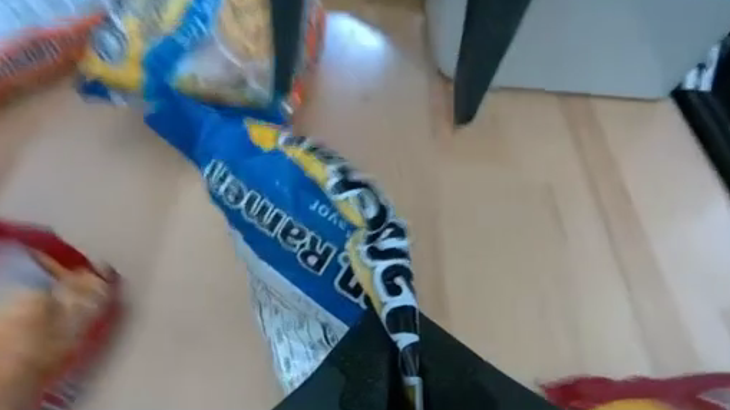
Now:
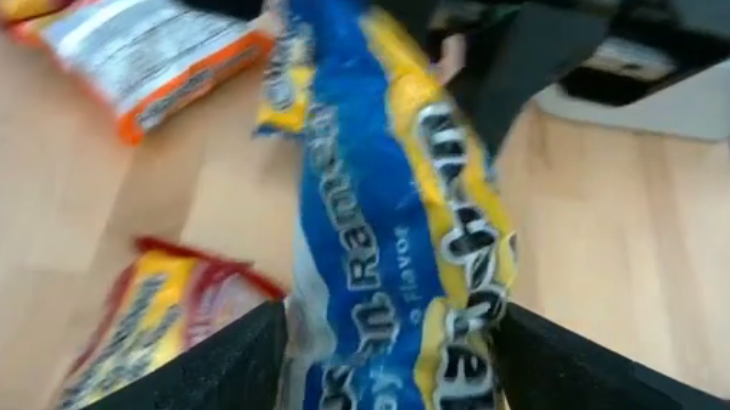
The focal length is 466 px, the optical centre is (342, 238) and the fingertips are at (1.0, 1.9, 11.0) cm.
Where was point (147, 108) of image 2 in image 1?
out of view
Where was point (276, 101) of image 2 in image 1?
[107, 53]
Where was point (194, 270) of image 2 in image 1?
out of view
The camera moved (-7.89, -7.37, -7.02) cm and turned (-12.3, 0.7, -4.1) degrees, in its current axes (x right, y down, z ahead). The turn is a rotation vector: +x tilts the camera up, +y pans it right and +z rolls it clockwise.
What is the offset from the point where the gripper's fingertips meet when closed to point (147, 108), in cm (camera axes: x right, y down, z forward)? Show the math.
In image 1: out of view, so can't triangulate
Estimated depth ≈ 29.3 cm
Right of the camera ≈ -12.4 cm
Down from the camera ≈ -8.3 cm
Offset = (right, down, depth) - fingertips = (-12.4, -8.3, 29.3) - (1.0, 1.9, 11.0) = (-13.4, -10.2, 18.3) cm
Is that point where the fingertips would close? no
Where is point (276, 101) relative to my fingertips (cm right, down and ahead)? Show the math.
In image 1: (107, 53)
Lens distortion: small
With the camera's turn undone = (107, 53) rotated by (12.3, -0.7, 4.1) degrees = (89, -97)
Parallax in y = -97 - 101 = -198 px
Pixels from centre = -97 - 238 = -335 px
Depth = (focal length · move down - pixels from centre · move ahead) / parallax = (466 · (-7.37) - (-335) · (-7.02)) / (-198) = (-3434.42 - 2351.7) / (-198) = -5786.12 / (-198) = 29.2 cm
Right of the camera = (x - centre x) · depth / focal length = (276 - 342) · 29.2 / 466 = -4.1 cm
Down from the camera = (y - centre y) · depth / focal length = (101 - 238) · 29.2 / 466 = -8.6 cm
Offset = (right, down, depth) - fingertips = (-4.1, -8.6, 29.2) - (1.0, 1.9, 11.0) = (-5.1, -10.5, 18.2) cm
Is that point where the fingertips would close? no
